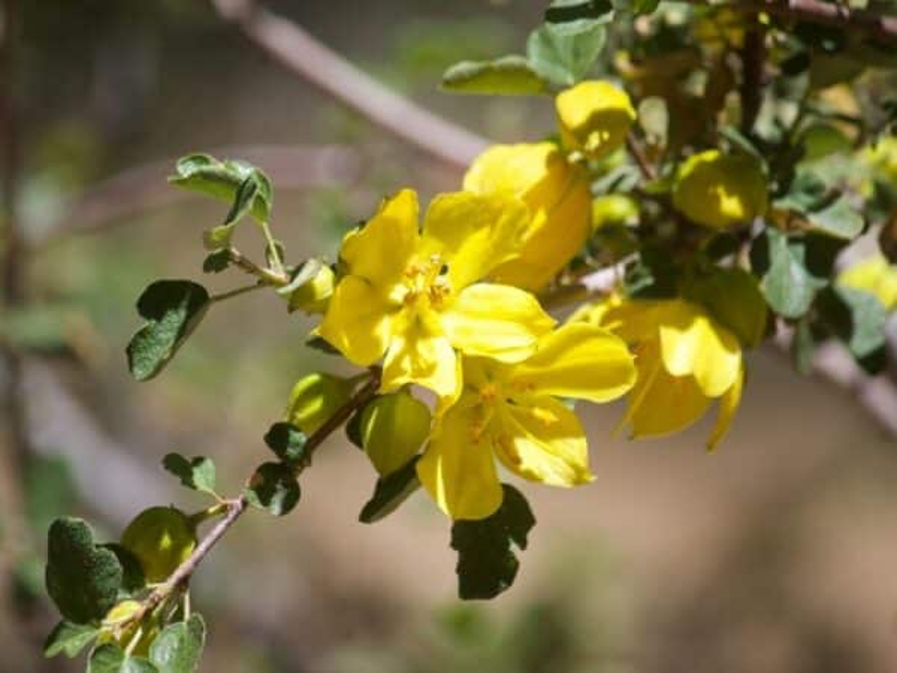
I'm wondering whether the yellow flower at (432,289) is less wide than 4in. yes
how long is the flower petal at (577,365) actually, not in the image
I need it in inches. Estimated 0.8in.
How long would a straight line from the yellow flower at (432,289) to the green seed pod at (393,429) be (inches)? It comes to 1.2in.
